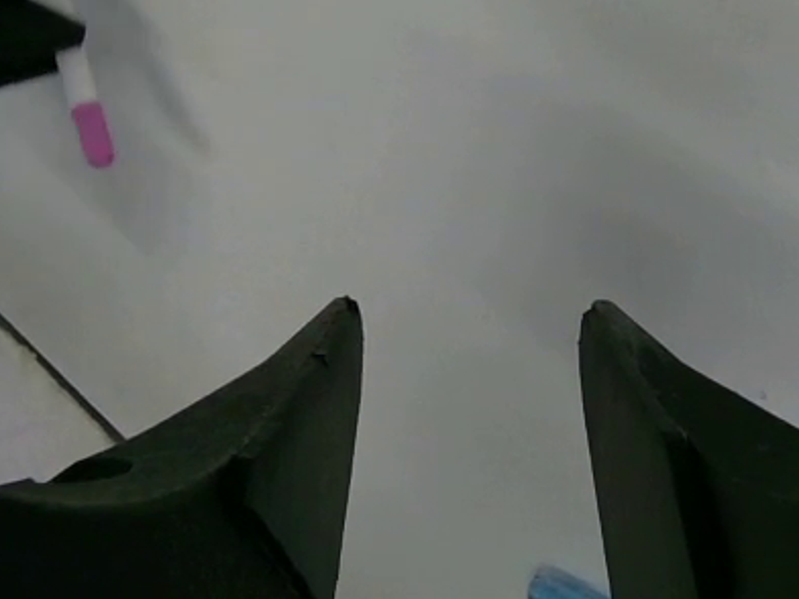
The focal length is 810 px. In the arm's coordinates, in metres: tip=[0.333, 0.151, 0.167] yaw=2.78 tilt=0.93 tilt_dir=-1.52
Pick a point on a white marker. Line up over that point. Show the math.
White marker: at (74, 68)
Spot straight below the gripper: (697, 241)
Error right in the image ≈ -0.270 m
Error up in the image ≈ 0.078 m
Image right, in the arm's axes = (cos(yaw), sin(yaw)) = (cos(2.78), sin(2.78)) = (-0.935, 0.354)
Image up, in the arm's axes = (-sin(yaw), cos(yaw)) = (-0.354, -0.935)
Move = error right · image right + error up · image up = -0.270 · (-0.935, 0.354) + 0.078 · (-0.354, -0.935) = (0.225, -0.169) m
Target = tip + move = (0.333, 0.151) + (0.225, -0.169) = (0.558, -0.018) m
Length of the move = √(0.225² + (-0.169)²) = 0.281 m
Lined up to begin with (within 0.02 m)? 0.281 ≥ 0.02, so no
